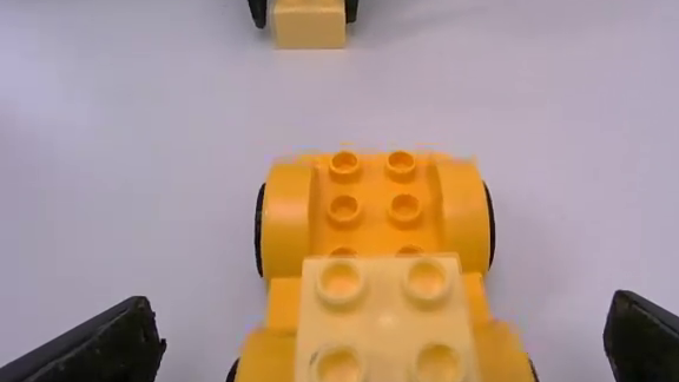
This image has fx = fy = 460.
1. Euclidean distance, fingertips → the block at (386, 356), in m?
0.015 metres
